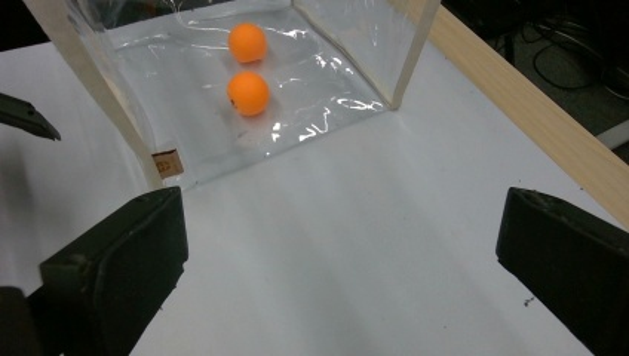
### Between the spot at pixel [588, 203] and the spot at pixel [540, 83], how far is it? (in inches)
51.7 inches

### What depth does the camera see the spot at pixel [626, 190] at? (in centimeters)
32.8 centimeters

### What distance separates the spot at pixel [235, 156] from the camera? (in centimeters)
29.6 centimeters

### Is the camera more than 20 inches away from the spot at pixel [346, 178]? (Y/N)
N

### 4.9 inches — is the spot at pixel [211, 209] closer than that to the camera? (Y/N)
N

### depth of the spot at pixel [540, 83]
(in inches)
52.5 inches

